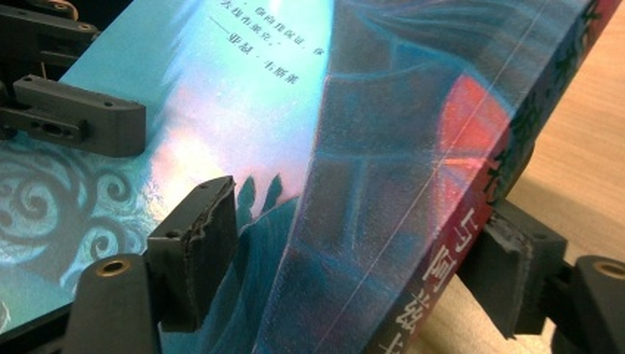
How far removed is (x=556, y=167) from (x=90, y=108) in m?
0.209

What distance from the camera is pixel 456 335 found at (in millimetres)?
137

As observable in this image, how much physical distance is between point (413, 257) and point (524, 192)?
0.121 meters

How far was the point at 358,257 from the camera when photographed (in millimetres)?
78

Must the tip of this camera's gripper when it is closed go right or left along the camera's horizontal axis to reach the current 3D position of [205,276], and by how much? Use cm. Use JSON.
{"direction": "left", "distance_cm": 3.3}

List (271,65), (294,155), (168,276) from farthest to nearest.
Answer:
(271,65) → (294,155) → (168,276)

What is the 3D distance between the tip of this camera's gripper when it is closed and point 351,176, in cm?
2.7

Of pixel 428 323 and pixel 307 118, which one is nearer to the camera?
pixel 307 118

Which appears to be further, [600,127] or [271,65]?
[600,127]

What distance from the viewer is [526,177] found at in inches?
6.39

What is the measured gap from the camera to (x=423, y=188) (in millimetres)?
77

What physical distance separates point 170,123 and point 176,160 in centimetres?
1.6

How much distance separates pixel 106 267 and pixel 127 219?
0.078 metres

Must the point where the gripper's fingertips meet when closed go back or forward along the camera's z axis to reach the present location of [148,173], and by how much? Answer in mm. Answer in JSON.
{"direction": "forward", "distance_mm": 21}

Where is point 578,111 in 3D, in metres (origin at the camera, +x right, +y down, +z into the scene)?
(0.145, -0.036, 0.172)

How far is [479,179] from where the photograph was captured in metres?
0.073

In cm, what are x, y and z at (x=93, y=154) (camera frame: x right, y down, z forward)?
(-9.3, -1.0, 13.6)

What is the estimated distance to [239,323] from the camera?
0.295 ft

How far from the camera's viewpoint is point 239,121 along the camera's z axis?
12.5cm

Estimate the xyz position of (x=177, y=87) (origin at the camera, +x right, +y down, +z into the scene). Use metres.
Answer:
(-0.055, -0.037, 0.132)

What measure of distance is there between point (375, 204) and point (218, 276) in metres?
0.044

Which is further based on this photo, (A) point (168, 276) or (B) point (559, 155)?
(B) point (559, 155)

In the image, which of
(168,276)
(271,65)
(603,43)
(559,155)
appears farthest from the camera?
(603,43)

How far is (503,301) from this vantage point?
7.2cm

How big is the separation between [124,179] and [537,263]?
0.473ft

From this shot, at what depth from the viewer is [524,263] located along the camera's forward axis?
6.7 cm

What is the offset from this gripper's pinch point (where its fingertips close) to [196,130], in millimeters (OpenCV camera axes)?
(-54, -27, 14)
